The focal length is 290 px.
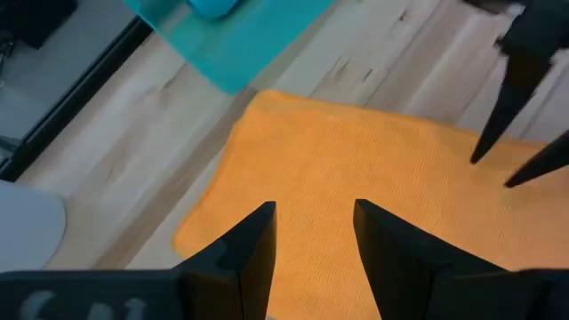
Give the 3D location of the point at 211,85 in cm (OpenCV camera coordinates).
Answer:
(-9.2, -9.4, 35.0)

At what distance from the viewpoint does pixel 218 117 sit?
1.078ft

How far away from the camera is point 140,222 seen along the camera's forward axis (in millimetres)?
304

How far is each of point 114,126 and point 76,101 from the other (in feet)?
0.247

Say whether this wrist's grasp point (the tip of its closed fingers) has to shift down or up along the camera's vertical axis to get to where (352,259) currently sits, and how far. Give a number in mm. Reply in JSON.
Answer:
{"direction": "down", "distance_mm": 58}

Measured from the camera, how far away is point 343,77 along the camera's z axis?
305mm

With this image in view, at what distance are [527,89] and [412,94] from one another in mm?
111

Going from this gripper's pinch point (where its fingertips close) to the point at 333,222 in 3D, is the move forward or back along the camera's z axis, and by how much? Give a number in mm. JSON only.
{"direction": "forward", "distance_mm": 137}

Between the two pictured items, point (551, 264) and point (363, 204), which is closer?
point (363, 204)

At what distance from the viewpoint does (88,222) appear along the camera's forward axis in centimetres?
32.2

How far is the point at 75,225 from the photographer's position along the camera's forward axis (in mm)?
322

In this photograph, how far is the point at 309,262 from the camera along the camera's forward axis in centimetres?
23.9

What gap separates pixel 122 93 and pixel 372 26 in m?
0.331

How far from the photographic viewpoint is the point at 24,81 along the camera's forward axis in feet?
5.919

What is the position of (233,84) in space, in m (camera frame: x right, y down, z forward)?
(-0.060, -0.089, 0.322)

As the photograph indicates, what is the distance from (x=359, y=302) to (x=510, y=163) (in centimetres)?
16.5

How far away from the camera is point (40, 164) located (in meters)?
0.377

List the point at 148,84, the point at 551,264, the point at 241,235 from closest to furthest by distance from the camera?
the point at 241,235
the point at 551,264
the point at 148,84

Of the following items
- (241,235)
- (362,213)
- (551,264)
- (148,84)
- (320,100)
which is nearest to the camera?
(241,235)

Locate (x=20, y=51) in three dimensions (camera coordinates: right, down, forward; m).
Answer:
(-1.829, -0.768, 1.955)

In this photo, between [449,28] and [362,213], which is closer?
[362,213]

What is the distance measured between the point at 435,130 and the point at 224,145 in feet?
0.684

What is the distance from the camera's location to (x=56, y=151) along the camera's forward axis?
37.8cm

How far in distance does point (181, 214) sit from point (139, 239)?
5.3cm

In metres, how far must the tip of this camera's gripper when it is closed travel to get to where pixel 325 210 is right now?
0.147

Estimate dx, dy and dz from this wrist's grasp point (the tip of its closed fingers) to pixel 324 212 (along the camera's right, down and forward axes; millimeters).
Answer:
(23, 24, 142)

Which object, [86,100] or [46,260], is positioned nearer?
[46,260]
